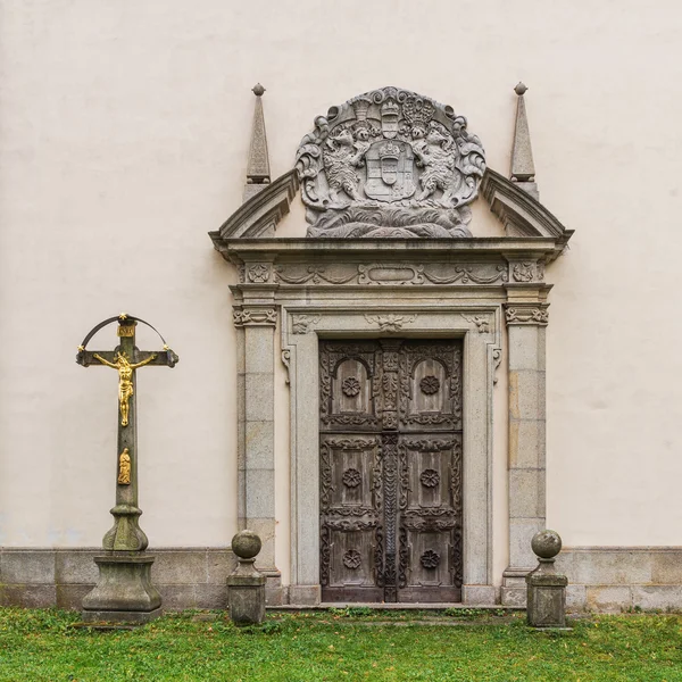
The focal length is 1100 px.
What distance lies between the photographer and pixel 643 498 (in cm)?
1034

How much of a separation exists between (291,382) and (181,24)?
361cm

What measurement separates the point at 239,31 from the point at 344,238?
7.55 feet

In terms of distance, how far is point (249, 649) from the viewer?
8367mm

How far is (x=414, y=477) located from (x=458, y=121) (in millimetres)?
3411

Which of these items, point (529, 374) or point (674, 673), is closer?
point (674, 673)

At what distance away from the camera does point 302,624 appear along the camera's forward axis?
9.36 m

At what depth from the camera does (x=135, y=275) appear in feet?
34.3

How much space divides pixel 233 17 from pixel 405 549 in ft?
17.6

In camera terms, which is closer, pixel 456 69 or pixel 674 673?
pixel 674 673

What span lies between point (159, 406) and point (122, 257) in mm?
1459

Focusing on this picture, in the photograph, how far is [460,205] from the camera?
10.4 meters

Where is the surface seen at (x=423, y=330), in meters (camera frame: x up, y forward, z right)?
(0.10, 10.37, 0.77)

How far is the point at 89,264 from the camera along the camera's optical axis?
10469 millimetres

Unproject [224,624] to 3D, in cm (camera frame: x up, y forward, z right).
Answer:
(-239, 930, -98)

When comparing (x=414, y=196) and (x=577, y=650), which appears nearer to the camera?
(x=577, y=650)

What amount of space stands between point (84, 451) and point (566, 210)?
16.7ft

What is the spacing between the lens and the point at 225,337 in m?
10.4

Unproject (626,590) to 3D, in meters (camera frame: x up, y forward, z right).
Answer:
(-2.32, 10.23, 2.65)

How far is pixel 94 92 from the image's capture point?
10.6m

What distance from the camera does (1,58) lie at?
10586mm
